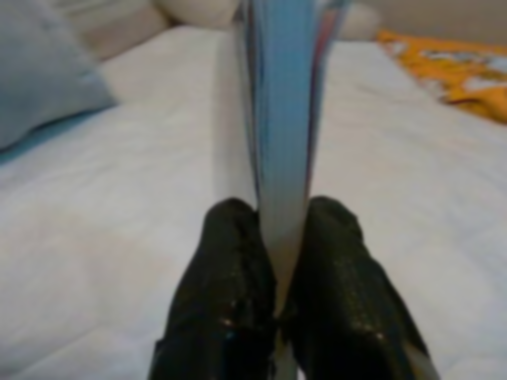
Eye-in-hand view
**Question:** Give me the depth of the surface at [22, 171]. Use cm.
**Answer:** Approximately 45.4 cm.

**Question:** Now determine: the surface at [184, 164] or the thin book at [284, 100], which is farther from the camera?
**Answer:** The surface at [184, 164].

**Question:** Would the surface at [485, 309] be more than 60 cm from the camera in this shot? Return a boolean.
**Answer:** False

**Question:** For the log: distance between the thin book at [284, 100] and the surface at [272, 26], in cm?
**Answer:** Approximately 1.4 cm.

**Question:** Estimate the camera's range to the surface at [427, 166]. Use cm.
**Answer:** Approximately 56.9 cm.

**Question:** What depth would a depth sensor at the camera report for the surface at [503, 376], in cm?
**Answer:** Approximately 32.6 cm.

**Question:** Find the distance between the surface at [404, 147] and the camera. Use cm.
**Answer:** Approximately 61.7 cm.

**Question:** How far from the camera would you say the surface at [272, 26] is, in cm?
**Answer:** Approximately 6.9 cm.

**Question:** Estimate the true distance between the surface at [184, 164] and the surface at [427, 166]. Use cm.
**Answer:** Approximately 36.4 cm.

